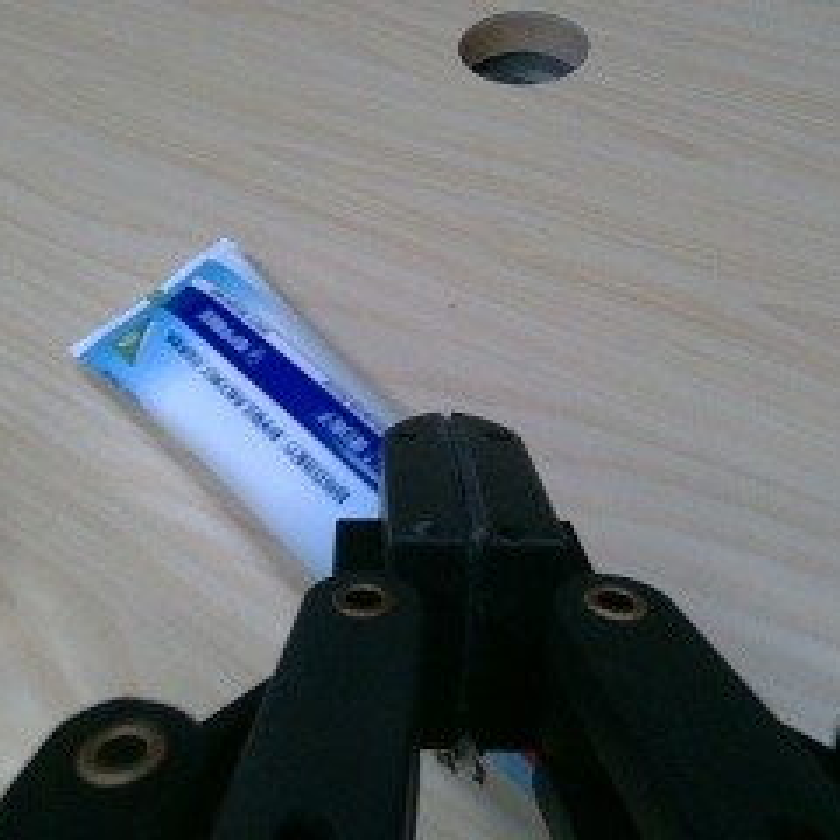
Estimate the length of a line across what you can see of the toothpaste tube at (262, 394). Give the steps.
Real size: about 4.2 cm
Edges: (204, 459), (314, 337)
Size in pixels = sqrt((314 - 204)^2 + (459 - 337)^2) = 164 px
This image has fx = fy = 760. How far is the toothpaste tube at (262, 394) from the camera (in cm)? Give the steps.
Distance = focal length * real size / size in pixels = 760 * 4.2 / 164 = 19.5 cm
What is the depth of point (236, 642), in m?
0.179
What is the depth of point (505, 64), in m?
0.296
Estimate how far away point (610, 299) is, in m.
0.221
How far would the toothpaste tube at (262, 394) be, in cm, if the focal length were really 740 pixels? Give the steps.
Distance = focal length * real size / size in pixels = 740 * 4.2 / 164 = 19.0 cm
